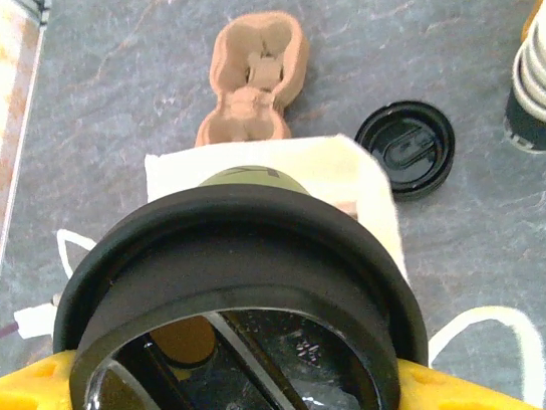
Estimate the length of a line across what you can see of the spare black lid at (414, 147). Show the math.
Actual size ≈ 9.0 cm
Edges: (385, 106), (440, 184)
Apparent size = √((440 - 385)² + (184 - 106)²) = 95 px
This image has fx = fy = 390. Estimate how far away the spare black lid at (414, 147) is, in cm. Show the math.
Depth = focal length × actual size / apparent size = 390 × 9.0 / 95 = 36.9 cm
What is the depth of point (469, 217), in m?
0.391
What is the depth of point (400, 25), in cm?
44.8
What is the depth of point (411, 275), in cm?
40.5
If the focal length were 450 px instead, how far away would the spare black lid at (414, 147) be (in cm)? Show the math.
Depth = focal length × actual size / apparent size = 450 × 9.0 / 95 = 42.6 cm
